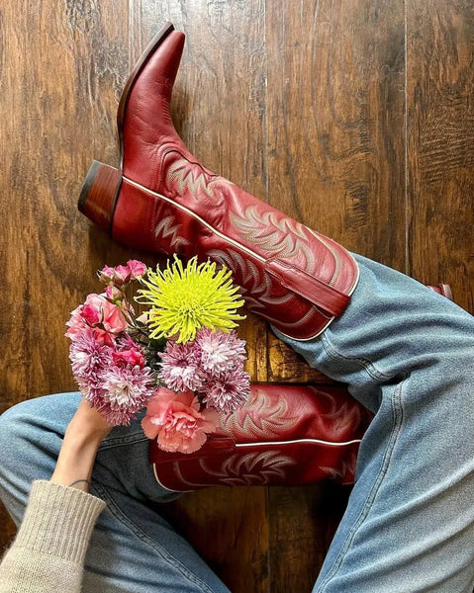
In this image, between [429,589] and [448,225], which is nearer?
[429,589]

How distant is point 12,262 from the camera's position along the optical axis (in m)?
0.98

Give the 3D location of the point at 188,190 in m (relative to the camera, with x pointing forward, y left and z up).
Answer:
(0.89, 0.09, 0.19)

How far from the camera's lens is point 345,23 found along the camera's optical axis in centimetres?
99

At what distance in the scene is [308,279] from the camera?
857 millimetres

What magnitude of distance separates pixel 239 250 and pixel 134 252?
24 centimetres

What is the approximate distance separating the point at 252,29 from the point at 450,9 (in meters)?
0.40

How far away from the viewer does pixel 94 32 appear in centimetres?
96

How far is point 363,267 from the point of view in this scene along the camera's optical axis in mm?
887

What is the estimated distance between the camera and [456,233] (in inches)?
40.0

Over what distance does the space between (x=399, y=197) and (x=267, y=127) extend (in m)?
0.30

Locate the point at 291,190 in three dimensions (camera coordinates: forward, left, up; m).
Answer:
(0.99, -0.11, 0.21)

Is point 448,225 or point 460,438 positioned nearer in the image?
point 460,438

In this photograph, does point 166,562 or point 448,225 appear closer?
point 166,562

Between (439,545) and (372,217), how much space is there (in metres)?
0.59

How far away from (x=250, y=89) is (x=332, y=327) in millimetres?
502

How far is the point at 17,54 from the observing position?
958 millimetres

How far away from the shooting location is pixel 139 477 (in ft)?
2.88

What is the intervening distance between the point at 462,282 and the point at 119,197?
0.70 m

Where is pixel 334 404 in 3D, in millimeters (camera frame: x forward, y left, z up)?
(924, -182, -201)

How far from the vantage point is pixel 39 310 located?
3.21 ft
